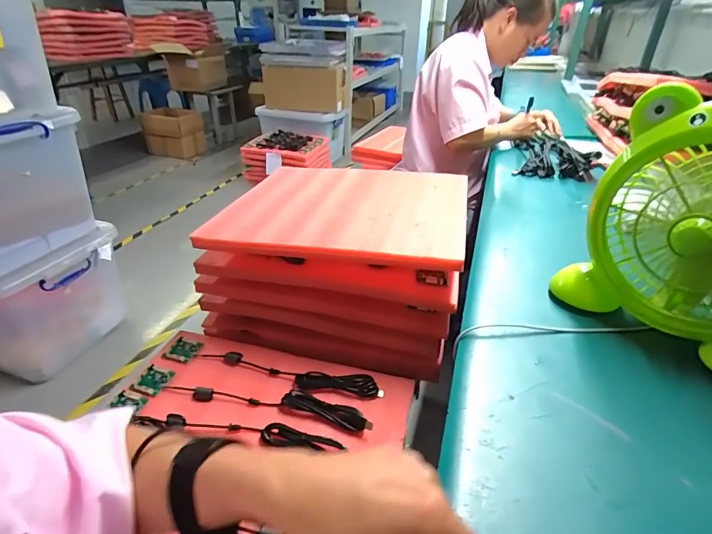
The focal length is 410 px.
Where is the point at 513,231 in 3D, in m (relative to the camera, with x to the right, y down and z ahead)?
(0.317, -0.071, 0.828)

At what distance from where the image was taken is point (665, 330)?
0.491 m

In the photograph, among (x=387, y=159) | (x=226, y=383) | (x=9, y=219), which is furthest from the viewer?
(x=387, y=159)

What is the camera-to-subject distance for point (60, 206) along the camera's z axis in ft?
4.019

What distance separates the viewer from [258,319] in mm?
834

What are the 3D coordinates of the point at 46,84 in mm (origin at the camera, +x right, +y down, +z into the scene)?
(-826, -487, 1097)

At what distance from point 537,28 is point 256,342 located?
118.7 centimetres

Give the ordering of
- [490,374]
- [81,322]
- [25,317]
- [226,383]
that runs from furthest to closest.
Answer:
[81,322] → [25,317] → [226,383] → [490,374]

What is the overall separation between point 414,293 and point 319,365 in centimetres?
22.6

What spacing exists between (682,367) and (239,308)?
710 millimetres

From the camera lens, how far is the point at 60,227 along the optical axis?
1250mm

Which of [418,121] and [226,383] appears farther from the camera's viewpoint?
[418,121]

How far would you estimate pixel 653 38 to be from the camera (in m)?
2.147

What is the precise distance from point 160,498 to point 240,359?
21.03 inches

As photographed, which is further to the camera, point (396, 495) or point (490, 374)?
point (490, 374)

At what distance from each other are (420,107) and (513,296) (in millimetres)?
642

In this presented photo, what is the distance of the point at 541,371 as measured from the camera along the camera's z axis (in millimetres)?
452

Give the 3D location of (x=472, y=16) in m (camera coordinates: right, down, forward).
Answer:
(0.334, -0.717, 1.176)

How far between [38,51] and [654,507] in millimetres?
1450

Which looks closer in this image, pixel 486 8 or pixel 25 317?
pixel 486 8

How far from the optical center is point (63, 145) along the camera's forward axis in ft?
3.871

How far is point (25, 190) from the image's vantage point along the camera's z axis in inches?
45.37

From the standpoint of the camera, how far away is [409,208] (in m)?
0.836
